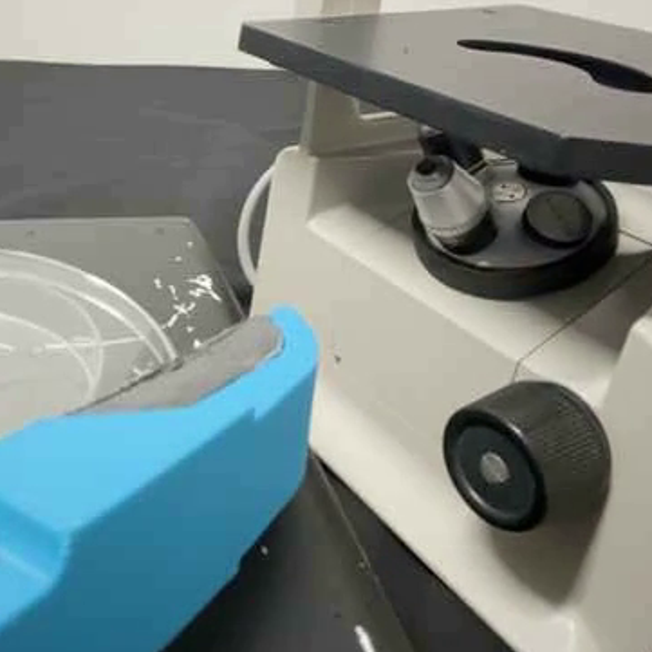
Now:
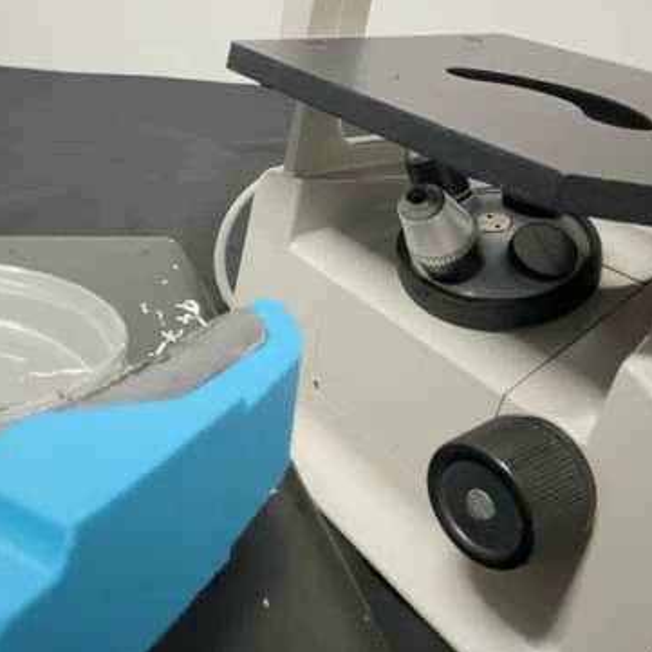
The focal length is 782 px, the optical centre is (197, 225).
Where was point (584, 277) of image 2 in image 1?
[599, 243]
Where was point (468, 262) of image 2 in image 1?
[482, 232]
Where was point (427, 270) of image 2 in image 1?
[440, 241]
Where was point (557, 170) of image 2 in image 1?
[557, 134]
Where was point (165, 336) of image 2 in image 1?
[176, 309]
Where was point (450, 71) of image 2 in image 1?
[462, 43]
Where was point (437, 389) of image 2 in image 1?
[454, 358]
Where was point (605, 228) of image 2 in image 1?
[621, 194]
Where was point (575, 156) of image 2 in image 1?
[579, 120]
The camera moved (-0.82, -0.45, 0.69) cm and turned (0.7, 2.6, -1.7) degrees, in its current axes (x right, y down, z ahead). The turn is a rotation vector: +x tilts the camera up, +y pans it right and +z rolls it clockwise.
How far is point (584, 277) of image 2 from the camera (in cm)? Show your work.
In image 1: (599, 243)
Lens distortion: small
Without the rotation = (599, 243) rotated by (-0.7, -2.6, 1.7) degrees = (554, 263)
Disparity in x = 554 − 584 = -30 px
Pixels from centre = 554 − 197 = 357 px
Depth = (focal length × move right − pixels from centre × move ahead) / disparity = (782 × (-0.82) − 357 × 0.69) / (-30) = (-641.24 − 246.33) / (-30) = -887.57 / (-30) = 29.6 cm
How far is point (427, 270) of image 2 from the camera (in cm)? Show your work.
In image 1: (440, 241)
Lens distortion: small
Without the rotation = (440, 241) rotated by (-0.7, -2.6, 1.7) degrees = (401, 257)
Disparity in x = 401 − 427 = -26 px
Pixels from centre = 401 − 197 = 204 px
Depth = (focal length × move right − pixels from centre × move ahead) / disparity = (782 × (-0.82) − 204 × 0.69) / (-26) = (-641.24 − 140.76) / (-26) = -782 / (-26) = 30.1 cm
